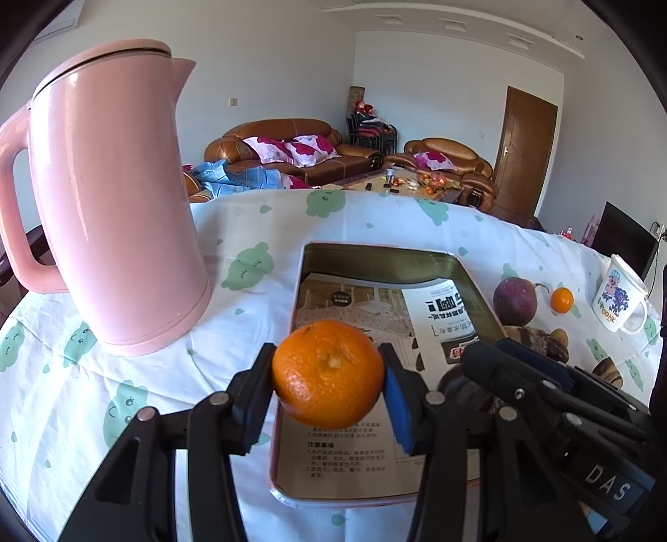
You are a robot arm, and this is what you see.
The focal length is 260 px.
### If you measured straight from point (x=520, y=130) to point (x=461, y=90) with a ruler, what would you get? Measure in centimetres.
111.2

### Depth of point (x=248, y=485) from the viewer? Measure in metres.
0.105

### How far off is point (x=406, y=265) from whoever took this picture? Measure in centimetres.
24.4

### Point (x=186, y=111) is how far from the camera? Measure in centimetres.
169.3

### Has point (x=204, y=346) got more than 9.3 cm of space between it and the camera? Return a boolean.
True

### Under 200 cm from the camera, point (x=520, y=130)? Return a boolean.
False

